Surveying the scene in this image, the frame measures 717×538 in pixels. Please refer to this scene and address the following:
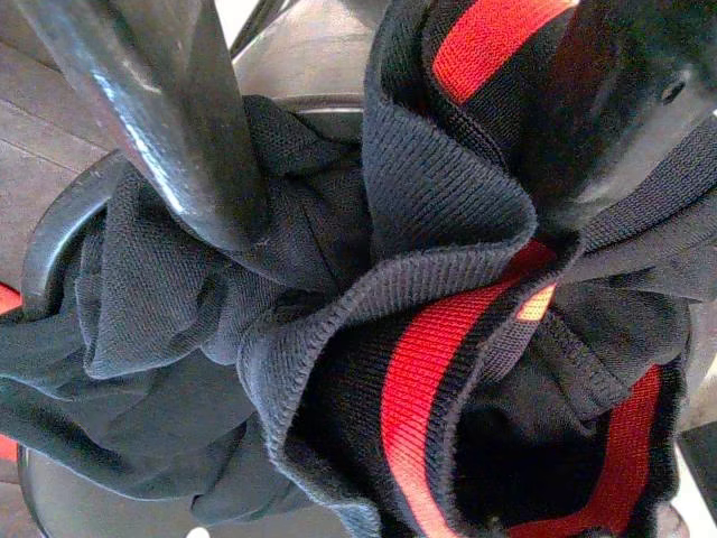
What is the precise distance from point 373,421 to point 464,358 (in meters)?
0.02

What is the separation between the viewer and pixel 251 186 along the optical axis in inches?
3.25

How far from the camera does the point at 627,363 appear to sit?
0.11 m

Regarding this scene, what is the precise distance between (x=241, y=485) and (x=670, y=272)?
250mm

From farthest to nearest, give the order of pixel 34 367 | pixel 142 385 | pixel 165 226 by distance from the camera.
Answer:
1. pixel 142 385
2. pixel 34 367
3. pixel 165 226

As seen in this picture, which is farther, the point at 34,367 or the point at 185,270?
the point at 34,367

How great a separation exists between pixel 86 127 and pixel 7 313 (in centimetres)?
42.9

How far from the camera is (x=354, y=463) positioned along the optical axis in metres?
0.07

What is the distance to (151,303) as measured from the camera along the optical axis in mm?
102

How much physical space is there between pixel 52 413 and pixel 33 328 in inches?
3.10

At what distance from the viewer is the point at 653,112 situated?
0.06m

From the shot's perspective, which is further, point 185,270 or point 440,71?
point 185,270

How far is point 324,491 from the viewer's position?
0.226 feet

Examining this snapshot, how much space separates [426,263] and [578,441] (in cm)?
8.5

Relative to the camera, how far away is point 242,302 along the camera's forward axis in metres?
0.11

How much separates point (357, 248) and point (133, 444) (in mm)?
202

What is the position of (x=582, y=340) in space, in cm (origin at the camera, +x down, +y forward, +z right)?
(1.6, 11.5, 5.8)

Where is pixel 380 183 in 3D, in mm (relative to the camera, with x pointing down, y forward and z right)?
(-16, 77, 4)

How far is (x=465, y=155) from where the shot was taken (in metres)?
0.07

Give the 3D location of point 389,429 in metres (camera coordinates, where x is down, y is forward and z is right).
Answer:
(0.023, 0.065, 0.004)

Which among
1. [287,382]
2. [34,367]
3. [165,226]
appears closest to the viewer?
[287,382]

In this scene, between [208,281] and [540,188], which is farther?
[208,281]

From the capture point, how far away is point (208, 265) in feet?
0.34
